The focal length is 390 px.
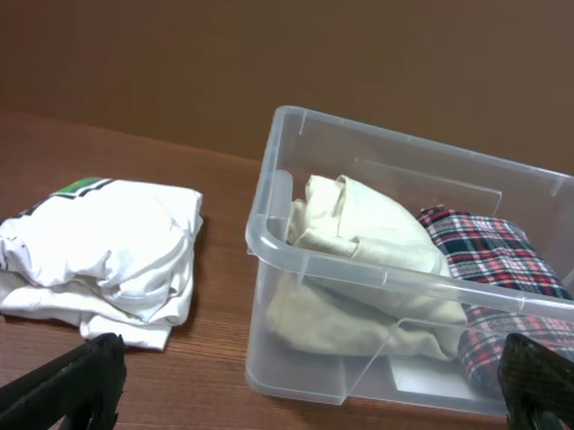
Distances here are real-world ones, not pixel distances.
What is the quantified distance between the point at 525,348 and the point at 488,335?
172 millimetres

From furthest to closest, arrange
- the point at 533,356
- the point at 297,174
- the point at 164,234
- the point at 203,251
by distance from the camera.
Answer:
the point at 297,174
the point at 203,251
the point at 164,234
the point at 533,356

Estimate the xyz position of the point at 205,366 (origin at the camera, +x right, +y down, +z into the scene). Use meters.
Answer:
(-0.059, 0.110, 0.285)

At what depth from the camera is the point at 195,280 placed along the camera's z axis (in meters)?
0.362

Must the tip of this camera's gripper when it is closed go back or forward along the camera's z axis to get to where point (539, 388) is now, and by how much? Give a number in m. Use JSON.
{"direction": "back", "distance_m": 0.020}

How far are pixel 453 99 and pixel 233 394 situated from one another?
0.507 meters

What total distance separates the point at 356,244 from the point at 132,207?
0.698 ft

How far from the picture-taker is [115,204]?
368mm

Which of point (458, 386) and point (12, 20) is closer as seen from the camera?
point (458, 386)

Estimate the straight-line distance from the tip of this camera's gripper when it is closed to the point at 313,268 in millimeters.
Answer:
101

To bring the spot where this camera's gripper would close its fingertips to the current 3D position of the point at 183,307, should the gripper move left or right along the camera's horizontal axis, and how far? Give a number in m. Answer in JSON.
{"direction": "left", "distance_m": 0.086}

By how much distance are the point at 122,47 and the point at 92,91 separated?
0.082m

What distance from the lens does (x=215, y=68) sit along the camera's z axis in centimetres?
55.3

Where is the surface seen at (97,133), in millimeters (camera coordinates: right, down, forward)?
(-275, -119, 585)

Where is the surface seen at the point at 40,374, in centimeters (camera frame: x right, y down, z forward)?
(-4.5, 2.9, 7.4)

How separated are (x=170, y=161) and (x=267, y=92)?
17.0 cm

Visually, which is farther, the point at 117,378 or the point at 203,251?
the point at 203,251

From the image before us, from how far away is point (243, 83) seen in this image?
562 mm

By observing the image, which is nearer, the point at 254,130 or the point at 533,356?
the point at 533,356

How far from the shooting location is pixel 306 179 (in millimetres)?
451

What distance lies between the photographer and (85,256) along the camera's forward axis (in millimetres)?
291

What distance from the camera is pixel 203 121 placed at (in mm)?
594

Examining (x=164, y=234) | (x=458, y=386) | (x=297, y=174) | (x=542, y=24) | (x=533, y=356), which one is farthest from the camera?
(x=542, y=24)

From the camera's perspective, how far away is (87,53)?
1.795 feet

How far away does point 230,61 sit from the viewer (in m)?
0.546

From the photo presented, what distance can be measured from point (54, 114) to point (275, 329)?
1.751 feet

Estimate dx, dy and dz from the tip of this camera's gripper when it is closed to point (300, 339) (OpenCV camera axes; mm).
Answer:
(3, 42, 142)
